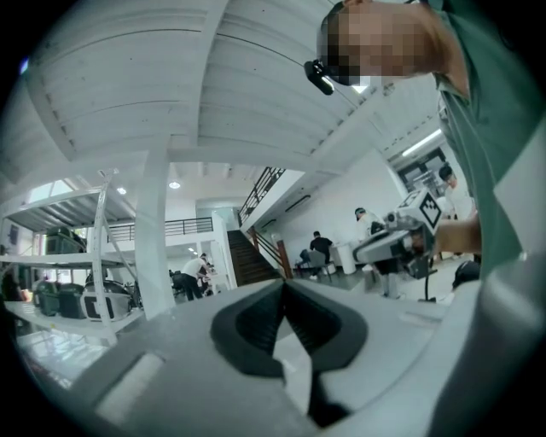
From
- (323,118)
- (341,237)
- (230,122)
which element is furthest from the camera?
(341,237)

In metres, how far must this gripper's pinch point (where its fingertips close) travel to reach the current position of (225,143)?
1.939

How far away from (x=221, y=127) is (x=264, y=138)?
653mm

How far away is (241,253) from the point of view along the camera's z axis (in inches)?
187.33

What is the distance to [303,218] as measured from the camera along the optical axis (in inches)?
178.87

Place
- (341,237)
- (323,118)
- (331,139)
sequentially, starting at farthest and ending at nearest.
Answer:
(341,237) → (331,139) → (323,118)

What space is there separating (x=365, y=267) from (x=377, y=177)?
214.1 centimetres

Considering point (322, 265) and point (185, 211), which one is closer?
point (322, 265)

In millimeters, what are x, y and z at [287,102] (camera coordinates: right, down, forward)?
(124, -1427, 1291)

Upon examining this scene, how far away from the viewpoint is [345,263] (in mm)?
2827

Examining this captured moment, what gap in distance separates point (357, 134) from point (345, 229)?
91.55 inches

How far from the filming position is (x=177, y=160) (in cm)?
135.4

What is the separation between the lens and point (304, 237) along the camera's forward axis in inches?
180.76

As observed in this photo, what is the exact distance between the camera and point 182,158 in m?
1.363

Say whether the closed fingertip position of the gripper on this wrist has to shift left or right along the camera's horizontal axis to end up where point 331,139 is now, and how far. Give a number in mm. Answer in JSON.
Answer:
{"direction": "right", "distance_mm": 943}

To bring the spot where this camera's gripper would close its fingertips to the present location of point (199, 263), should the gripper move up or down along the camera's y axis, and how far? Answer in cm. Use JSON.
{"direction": "down", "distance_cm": 116.7}

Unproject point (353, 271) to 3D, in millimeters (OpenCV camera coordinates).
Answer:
(1855, 1336, 2715)

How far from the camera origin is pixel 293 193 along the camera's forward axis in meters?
3.972

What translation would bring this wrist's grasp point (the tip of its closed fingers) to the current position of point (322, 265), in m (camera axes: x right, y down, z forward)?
(1.043, 1.074, 2.648)

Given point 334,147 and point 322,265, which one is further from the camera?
point 322,265

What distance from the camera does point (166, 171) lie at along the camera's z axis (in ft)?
3.995

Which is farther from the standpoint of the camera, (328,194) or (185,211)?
(185,211)

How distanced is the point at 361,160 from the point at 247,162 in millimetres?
2686

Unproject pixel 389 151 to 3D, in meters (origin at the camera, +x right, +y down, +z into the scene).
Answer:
(3.052, -1.782, 2.601)

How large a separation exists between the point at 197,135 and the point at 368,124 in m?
2.708

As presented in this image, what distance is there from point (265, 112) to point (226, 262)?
3167 mm

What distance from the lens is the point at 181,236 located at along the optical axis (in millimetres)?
5664
